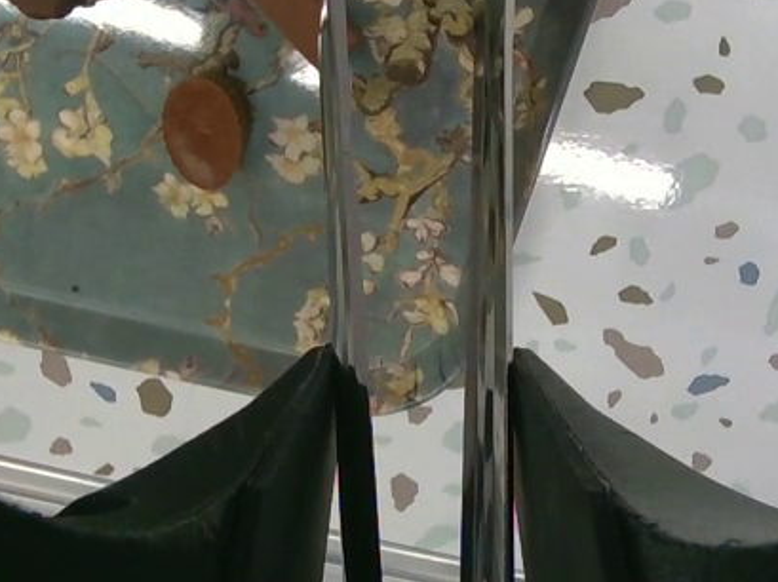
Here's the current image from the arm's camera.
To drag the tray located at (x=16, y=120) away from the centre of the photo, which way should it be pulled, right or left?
Left.
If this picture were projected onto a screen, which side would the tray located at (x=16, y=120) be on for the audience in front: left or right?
Left.
